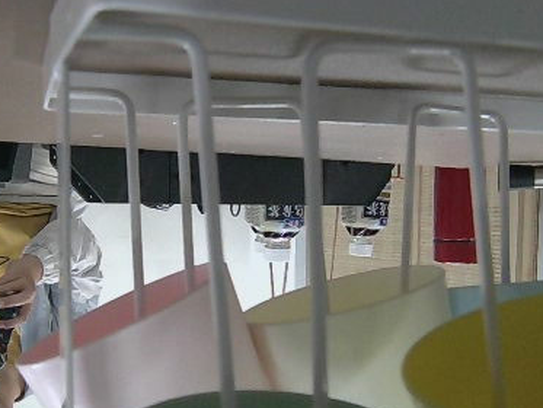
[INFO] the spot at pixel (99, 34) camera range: 13.1 cm
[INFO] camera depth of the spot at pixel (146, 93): 23.7 cm
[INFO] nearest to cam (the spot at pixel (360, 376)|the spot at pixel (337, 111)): the spot at pixel (360, 376)
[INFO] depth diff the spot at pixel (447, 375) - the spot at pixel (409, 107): -10.2 cm
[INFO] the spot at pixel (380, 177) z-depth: 78.1 cm
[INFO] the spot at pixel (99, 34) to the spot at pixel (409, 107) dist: 17.1 cm
